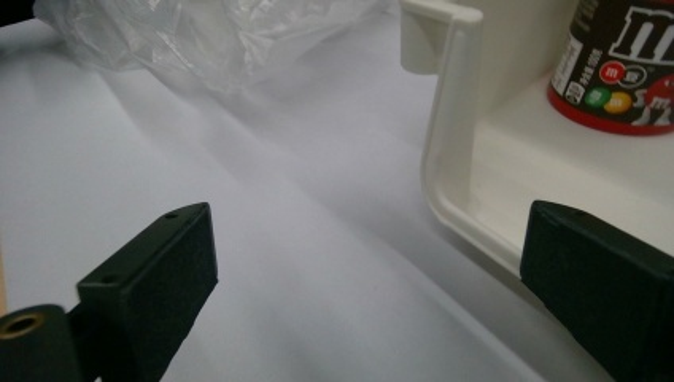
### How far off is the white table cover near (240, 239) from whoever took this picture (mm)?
It's about 153 mm away.

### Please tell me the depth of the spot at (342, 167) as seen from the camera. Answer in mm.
Close to 176 mm.

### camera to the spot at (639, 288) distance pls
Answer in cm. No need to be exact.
About 6 cm.

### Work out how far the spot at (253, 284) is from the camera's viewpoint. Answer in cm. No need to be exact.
The camera is 14 cm from the spot at (253, 284).

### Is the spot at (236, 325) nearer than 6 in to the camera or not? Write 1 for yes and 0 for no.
1

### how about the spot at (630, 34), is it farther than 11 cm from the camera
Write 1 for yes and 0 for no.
1

